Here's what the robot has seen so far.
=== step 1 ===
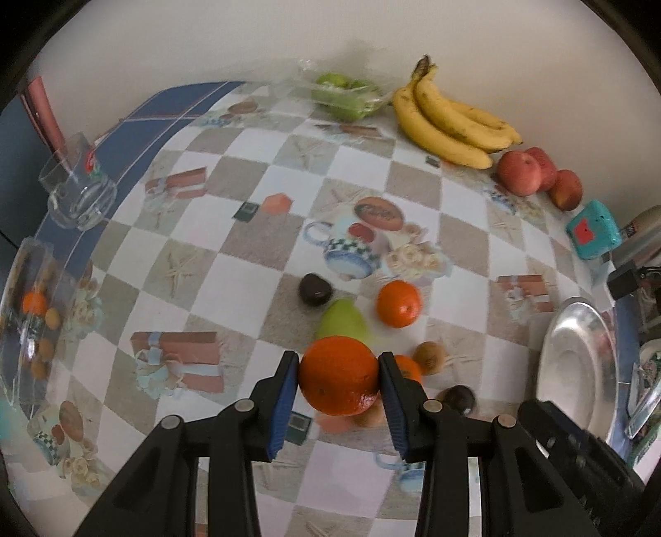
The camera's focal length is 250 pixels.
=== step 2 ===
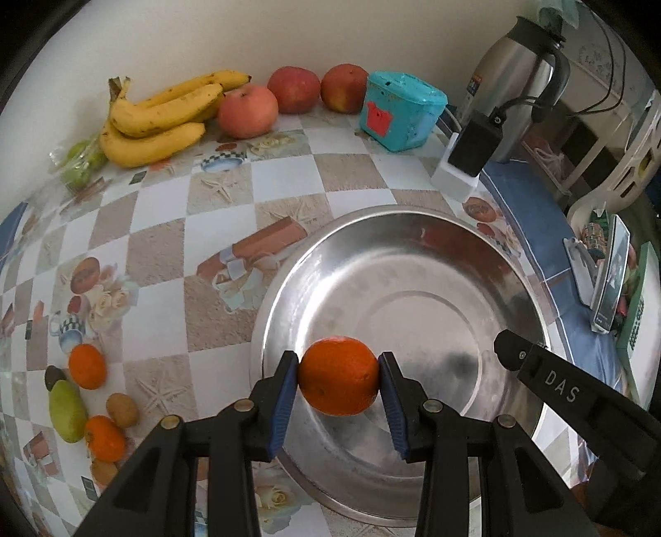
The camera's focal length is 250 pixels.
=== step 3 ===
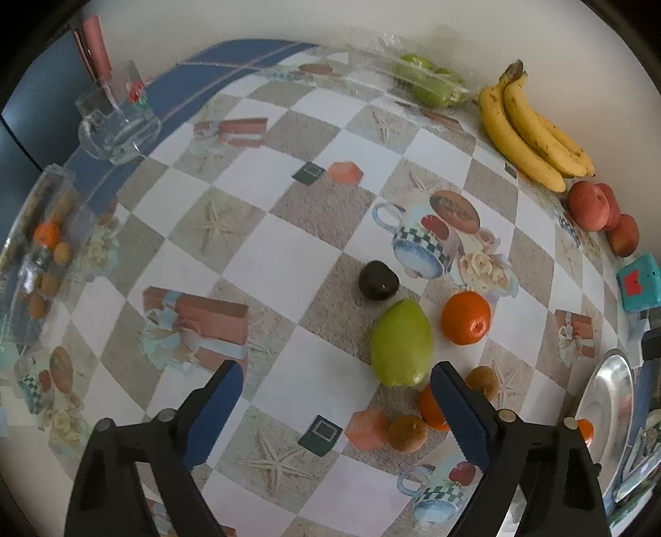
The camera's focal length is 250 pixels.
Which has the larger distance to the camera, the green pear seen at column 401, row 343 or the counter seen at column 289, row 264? the counter
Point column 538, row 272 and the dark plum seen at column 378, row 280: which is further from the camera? point column 538, row 272
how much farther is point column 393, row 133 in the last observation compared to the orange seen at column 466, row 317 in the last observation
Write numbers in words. three inches
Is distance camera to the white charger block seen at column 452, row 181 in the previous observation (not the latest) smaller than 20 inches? yes
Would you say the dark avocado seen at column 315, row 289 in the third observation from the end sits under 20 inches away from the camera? yes
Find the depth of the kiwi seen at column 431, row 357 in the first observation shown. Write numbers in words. seven inches
